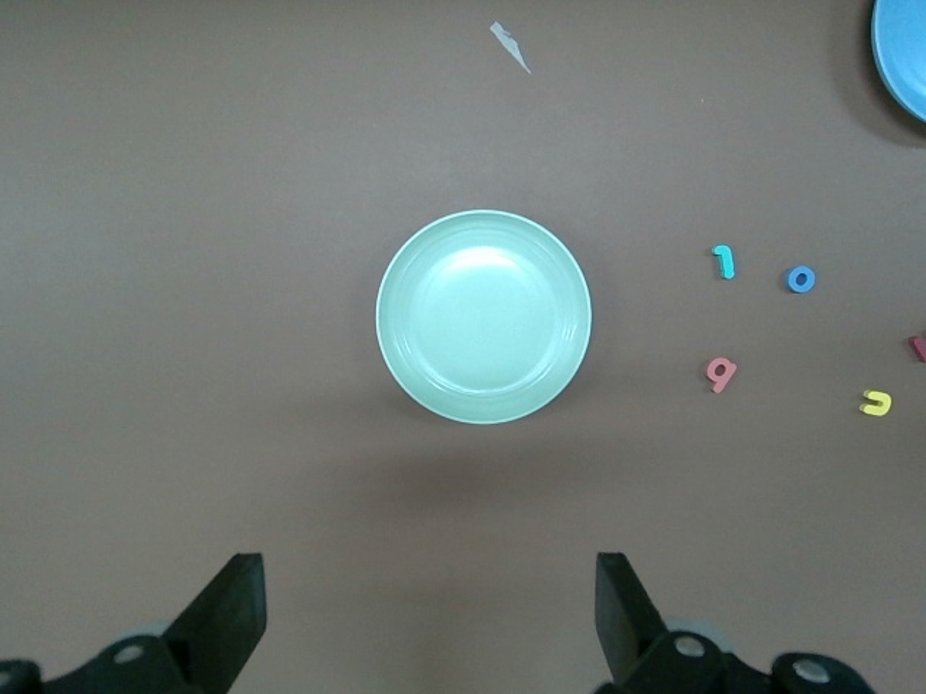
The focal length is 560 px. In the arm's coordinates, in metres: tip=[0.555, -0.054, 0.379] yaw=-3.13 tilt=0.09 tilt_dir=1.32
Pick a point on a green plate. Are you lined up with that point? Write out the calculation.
Green plate: pixel (483, 304)
Going straight down, the gripper lands at: (465, 349)
Error right in the image ≈ 0.018 m
Error up in the image ≈ 0.044 m
Image right, in the arm's axes = (cos(yaw), sin(yaw)) = (cos(-3.13), sin(-3.13)) = (-1.000, -0.012)
Image up, in the arm's axes = (-sin(yaw), cos(yaw)) = (0.012, -1.000)
Move = error right × image right + error up × image up = 0.018 × (-1.000, -0.012) + 0.044 × (0.012, -1.000) = (-0.017, -0.044) m
Goal = tip + move = (0.555, -0.054) + (-0.017, -0.044) = (0.538, -0.098) m
Distance to move = √((-0.017)² + (-0.044)²) = 0.047 m
Lined up (within 0.02 m)? 0.047 ≥ 0.02, so no
